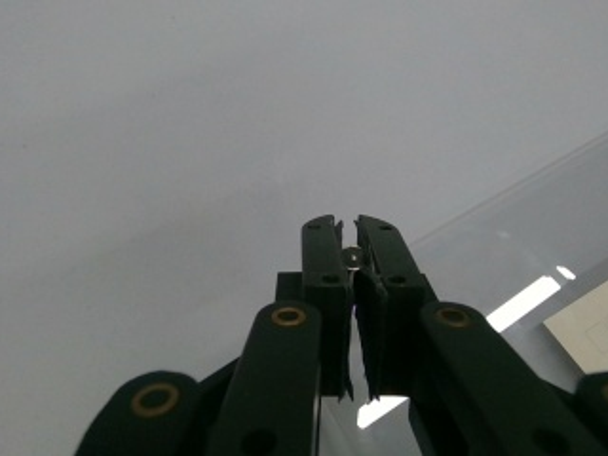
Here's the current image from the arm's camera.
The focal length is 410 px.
Question: how far is it the surface at [196, 285] to the surface at [331, 135]
(A) 8.4 centimeters (B) 4.2 centimeters (C) 17.0 centimeters (D) 34.3 centimeters
Answer: (A)

Question: Need depth of the small silver corner peg at pixel [352, 253] from the camera.
(A) 21.2 centimeters (B) 4.4 centimeters (C) 9.6 centimeters (D) 2.0 centimeters
Answer: (C)

Question: depth of the surface at [31, 71]
(A) 4.1 centimeters (B) 8.6 centimeters (C) 17.8 centimeters (D) 37.0 centimeters
Answer: (C)

Question: What's the range from the camera to the surface at [331, 135]?
(A) 17.8 centimeters (B) 10.3 centimeters
Answer: (A)

Question: What's the depth of the surface at [67, 135] in this frame?
(A) 31.7 centimeters (B) 8.8 centimeters (C) 16.7 centimeters (D) 4.7 centimeters
Answer: (C)

